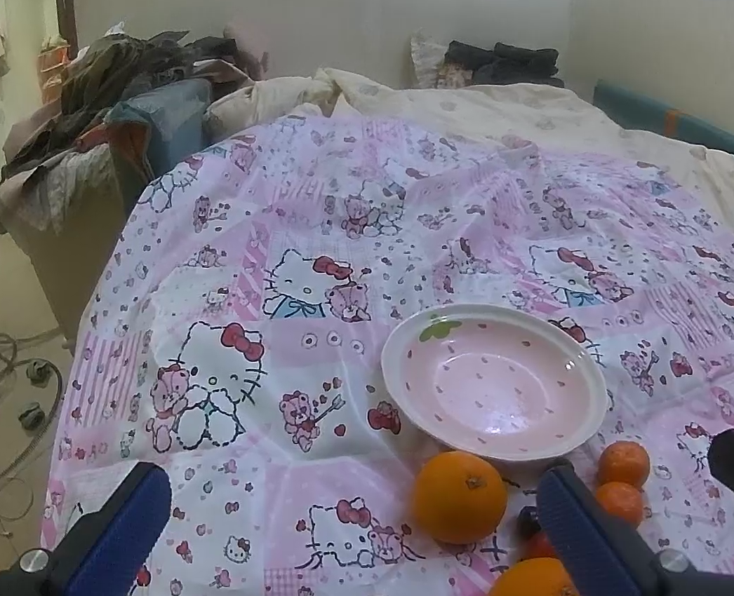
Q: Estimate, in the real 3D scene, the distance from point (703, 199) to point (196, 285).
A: around 103.7 centimeters
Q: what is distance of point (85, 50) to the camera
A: around 78.8 centimeters
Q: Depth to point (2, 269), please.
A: around 151.7 centimeters
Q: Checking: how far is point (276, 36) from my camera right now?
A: around 137.6 centimeters
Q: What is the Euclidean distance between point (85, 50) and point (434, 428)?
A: around 116.0 centimeters
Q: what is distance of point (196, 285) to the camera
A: around 42.9 centimeters
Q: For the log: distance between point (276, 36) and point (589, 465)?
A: around 163.5 centimeters
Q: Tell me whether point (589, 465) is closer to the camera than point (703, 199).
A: yep
